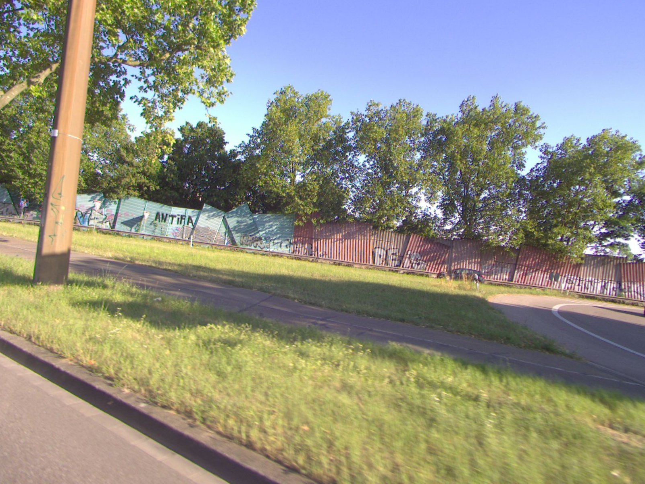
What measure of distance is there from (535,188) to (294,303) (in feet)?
138

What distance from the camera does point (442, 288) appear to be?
73.5 ft

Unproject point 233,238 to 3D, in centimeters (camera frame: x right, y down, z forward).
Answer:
(-1012, -38, 4534)

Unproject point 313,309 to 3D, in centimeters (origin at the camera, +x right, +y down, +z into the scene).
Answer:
(-23, 170, 1037)

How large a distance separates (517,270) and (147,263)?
37.8 metres

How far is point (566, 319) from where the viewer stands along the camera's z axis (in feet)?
54.9

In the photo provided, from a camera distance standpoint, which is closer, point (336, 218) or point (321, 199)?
point (321, 199)

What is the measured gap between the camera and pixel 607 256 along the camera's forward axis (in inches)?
1622

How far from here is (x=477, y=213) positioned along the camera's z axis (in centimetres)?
4601

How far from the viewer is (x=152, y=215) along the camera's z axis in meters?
46.2

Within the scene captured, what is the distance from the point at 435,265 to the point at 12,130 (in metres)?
49.0

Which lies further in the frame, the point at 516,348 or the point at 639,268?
the point at 639,268

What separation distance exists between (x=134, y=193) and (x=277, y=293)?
4024 centimetres

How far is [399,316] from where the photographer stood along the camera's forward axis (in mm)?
10425

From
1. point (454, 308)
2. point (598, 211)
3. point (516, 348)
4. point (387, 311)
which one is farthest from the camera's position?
point (598, 211)

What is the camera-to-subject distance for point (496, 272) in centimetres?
4238

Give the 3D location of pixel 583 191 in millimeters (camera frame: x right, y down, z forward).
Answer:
(26009, -4807, 39200)

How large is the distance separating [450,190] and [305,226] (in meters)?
16.0

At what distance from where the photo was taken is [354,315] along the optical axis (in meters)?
10.6

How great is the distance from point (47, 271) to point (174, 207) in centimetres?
4510

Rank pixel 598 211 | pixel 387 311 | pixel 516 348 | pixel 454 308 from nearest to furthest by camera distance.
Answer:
pixel 516 348
pixel 387 311
pixel 454 308
pixel 598 211

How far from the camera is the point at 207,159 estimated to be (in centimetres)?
4839

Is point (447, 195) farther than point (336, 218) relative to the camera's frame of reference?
No
